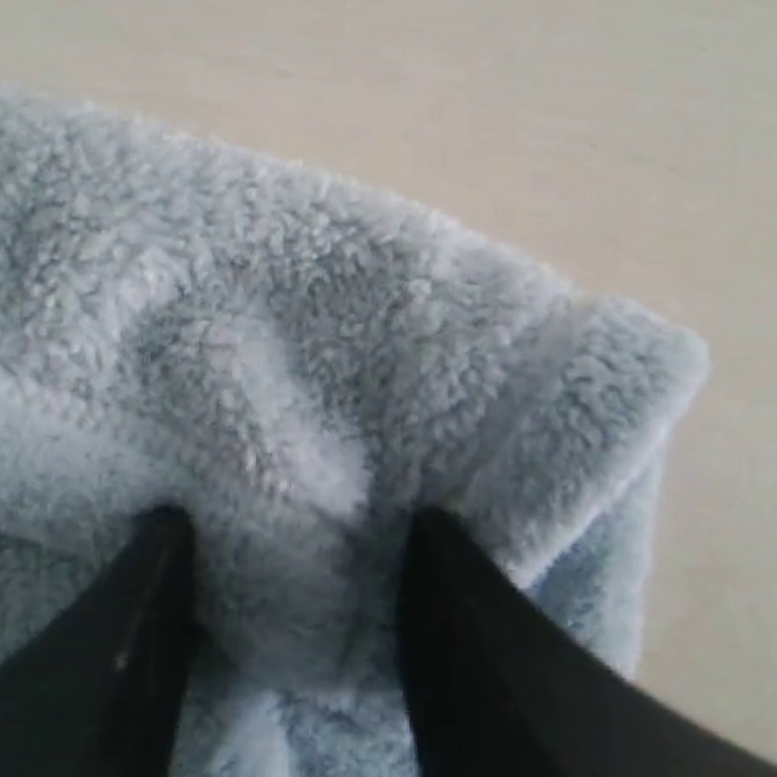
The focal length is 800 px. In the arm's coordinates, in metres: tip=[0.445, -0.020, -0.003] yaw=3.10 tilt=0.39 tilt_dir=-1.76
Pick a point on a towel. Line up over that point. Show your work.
Towel: at (76, 316)
Where the gripper would land: (303, 571)
Gap right in the picture ≈ -0.035 m
Gap up in the picture ≈ 0.038 m
Picture right, in the arm's axes = (cos(yaw), sin(yaw)) = (cos(3.10), sin(3.10)) = (-0.999, 0.042)
Picture up, in the arm's axes = (-sin(yaw), cos(yaw)) = (-0.042, -0.999)
Move = gap right × picture right + gap up × picture up = -0.035 × (-0.999, 0.042) + 0.038 × (-0.042, -0.999) = (0.033, -0.039) m
New position = tip + move = (0.445, -0.020) + (0.033, -0.039) = (0.478, -0.059) m
Length of the move = √(0.033² + (-0.039)²) = 0.051 m
Already lined up (within 0.02 m)? 0.051 ≥ 0.02, so no
